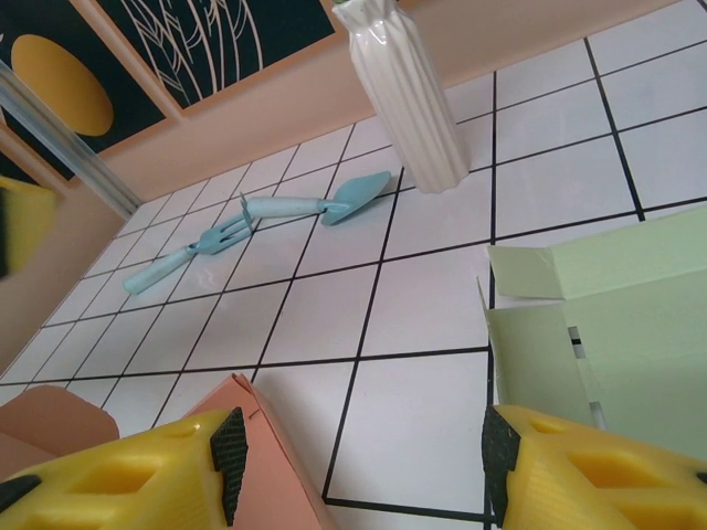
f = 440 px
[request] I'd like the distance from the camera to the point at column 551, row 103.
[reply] I'd say 0.431 m.
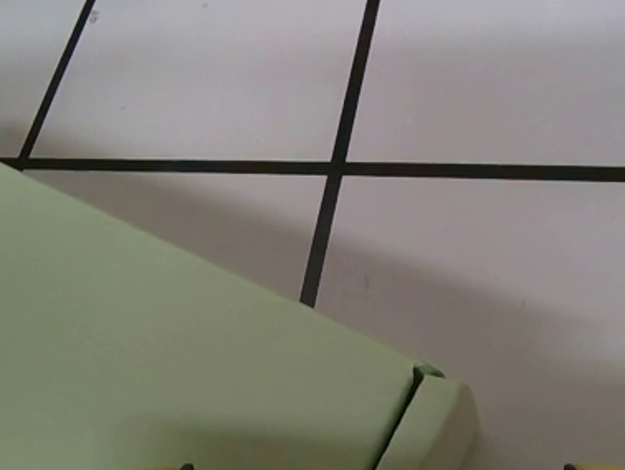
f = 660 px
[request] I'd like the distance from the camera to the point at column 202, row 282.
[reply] I'd say 0.113 m.
